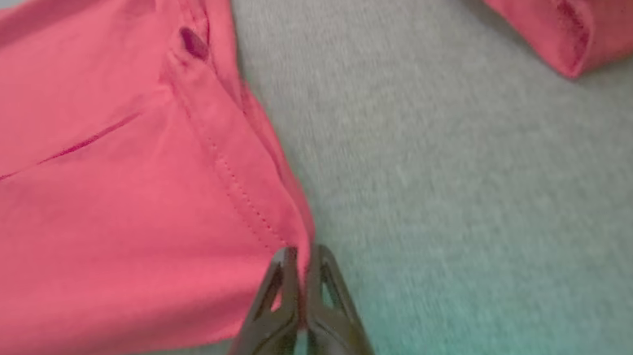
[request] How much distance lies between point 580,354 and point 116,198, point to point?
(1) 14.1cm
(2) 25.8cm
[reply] (1)
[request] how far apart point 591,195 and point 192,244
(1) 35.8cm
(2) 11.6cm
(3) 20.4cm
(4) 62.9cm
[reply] (2)
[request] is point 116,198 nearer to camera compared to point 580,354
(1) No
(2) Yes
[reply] (1)
